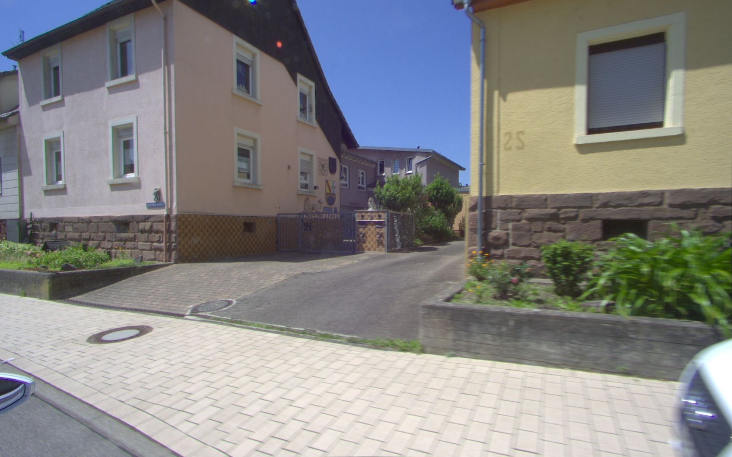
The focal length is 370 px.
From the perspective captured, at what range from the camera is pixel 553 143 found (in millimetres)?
6146

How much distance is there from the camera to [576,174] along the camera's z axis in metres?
6.02

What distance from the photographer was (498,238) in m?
6.49

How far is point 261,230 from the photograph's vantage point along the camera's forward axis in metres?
13.2

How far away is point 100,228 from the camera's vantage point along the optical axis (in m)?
11.8

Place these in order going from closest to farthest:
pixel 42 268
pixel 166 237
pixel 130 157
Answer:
pixel 42 268, pixel 166 237, pixel 130 157

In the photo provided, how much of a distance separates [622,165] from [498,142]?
6.17 ft

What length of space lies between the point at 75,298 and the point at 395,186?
906 centimetres

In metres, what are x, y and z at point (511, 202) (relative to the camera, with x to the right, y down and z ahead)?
(2.47, -0.55, 6.40)

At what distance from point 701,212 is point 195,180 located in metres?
11.2

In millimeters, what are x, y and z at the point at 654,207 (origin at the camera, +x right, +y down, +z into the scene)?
(4268, -399, 5550)

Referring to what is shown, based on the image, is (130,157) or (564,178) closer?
(564,178)

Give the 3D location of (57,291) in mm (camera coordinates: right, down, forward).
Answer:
(-6498, 1130, 7876)

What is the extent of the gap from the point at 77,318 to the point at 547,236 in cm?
788

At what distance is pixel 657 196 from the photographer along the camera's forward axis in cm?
551

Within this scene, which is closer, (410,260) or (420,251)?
(410,260)

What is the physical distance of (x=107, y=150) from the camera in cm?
1168

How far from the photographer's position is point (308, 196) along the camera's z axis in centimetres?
1575

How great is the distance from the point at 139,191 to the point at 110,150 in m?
1.91

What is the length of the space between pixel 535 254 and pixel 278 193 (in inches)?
398

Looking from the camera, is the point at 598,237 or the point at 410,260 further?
the point at 410,260

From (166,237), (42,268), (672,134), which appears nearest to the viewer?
(672,134)

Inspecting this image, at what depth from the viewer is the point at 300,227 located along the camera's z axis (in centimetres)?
1344
